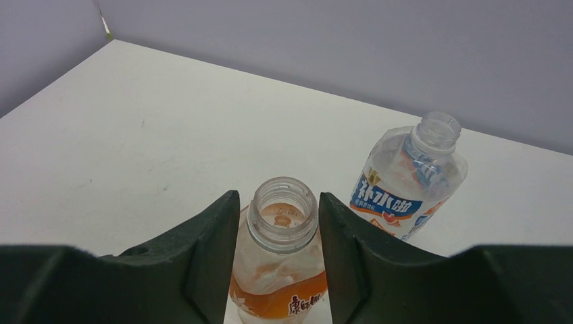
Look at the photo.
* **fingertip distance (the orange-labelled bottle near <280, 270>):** 35 mm
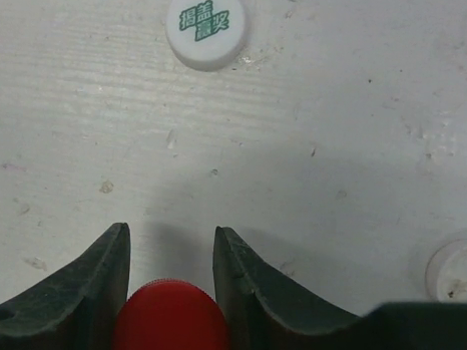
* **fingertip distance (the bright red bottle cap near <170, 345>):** 53 mm
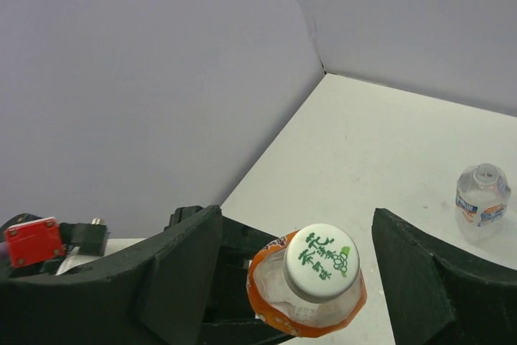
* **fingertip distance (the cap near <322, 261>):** 33 mm
